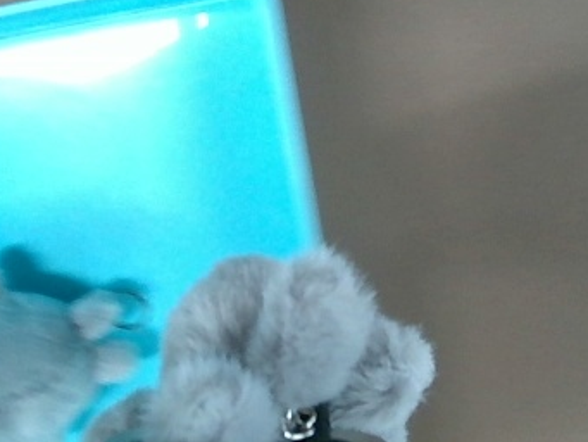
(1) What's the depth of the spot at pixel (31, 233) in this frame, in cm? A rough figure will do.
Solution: 37 cm
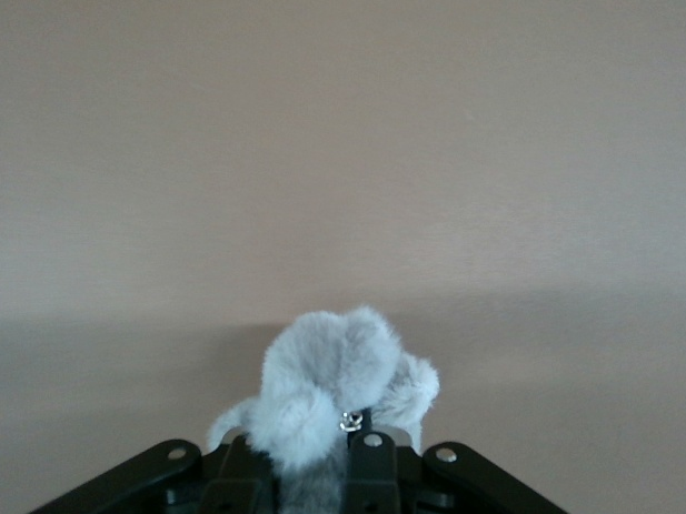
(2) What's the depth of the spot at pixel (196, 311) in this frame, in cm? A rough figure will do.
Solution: 20 cm
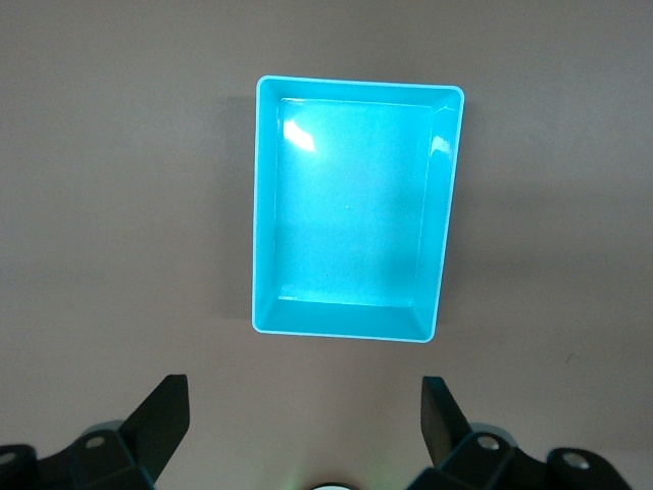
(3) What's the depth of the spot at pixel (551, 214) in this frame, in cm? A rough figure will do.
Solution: 59 cm
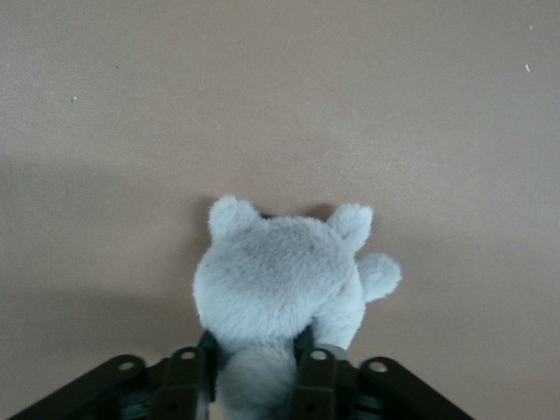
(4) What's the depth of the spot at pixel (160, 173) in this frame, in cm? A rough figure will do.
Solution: 17 cm
